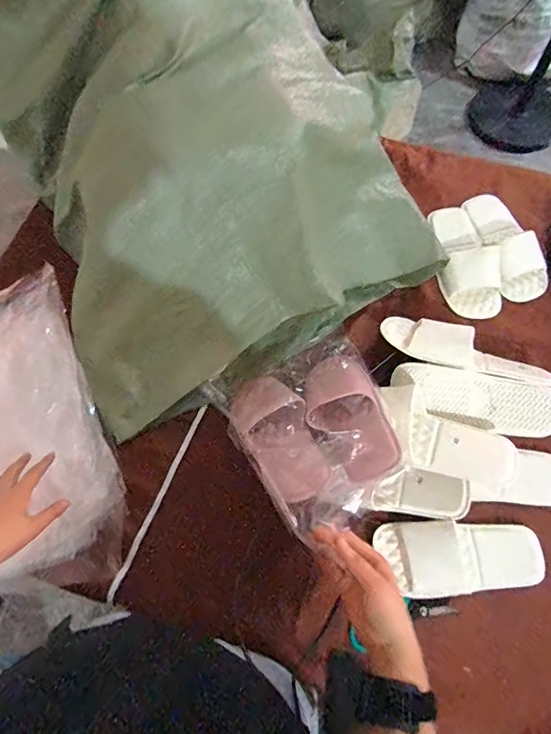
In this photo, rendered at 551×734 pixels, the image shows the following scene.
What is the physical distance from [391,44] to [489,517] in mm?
1329

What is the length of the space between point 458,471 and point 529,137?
6.485 ft

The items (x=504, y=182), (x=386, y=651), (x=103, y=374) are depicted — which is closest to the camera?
(x=386, y=651)

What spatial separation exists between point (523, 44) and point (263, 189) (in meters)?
1.939

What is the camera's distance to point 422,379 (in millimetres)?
652

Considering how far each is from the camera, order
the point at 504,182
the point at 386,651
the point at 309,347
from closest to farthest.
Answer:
1. the point at 386,651
2. the point at 309,347
3. the point at 504,182

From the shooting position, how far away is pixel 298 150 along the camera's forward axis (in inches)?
22.08

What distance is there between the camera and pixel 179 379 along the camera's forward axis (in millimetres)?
674

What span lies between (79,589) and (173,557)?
131mm

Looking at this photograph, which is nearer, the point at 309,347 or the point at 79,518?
the point at 79,518

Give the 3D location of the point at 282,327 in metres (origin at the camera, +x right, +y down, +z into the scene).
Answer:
(0.012, -0.071, 0.751)

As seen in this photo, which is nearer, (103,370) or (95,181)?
(95,181)

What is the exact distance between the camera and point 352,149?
2.207ft

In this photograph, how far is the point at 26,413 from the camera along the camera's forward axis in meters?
0.670

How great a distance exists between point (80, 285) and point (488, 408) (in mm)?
646

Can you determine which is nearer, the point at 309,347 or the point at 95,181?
the point at 95,181

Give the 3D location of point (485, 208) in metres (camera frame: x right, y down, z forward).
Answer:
(0.401, -0.303, 0.803)

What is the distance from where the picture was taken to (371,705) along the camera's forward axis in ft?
1.318

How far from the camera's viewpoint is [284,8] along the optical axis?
670 mm

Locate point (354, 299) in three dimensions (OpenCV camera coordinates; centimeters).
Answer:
(14.1, -12.1, 75.0)

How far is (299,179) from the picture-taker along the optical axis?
0.574m

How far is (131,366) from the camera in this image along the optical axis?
66.5 cm

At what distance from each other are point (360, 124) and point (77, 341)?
57.7 centimetres
